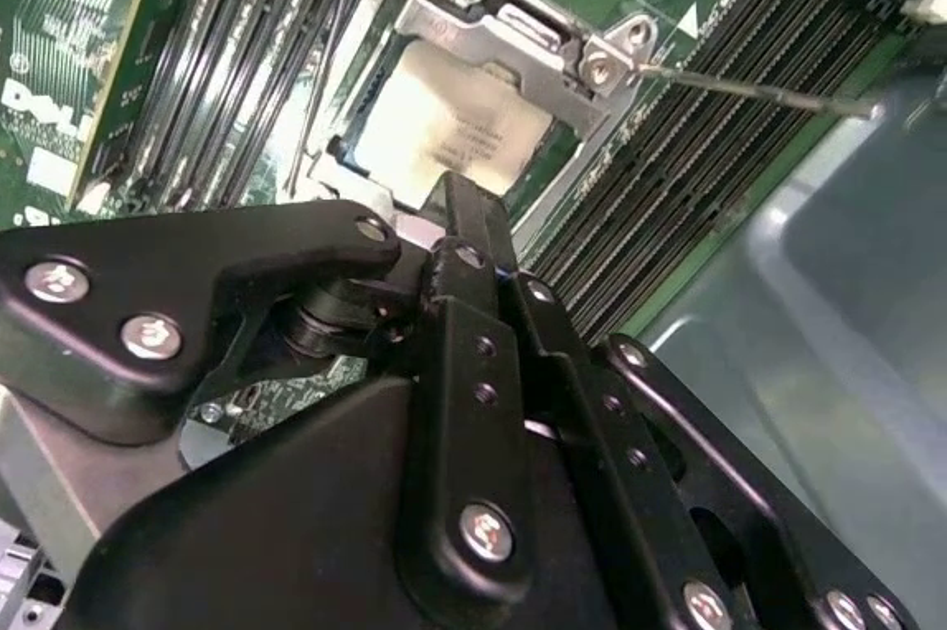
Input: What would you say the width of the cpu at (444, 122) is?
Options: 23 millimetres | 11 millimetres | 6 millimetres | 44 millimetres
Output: 44 millimetres
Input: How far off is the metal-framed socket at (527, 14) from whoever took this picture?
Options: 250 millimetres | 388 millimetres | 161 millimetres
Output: 161 millimetres
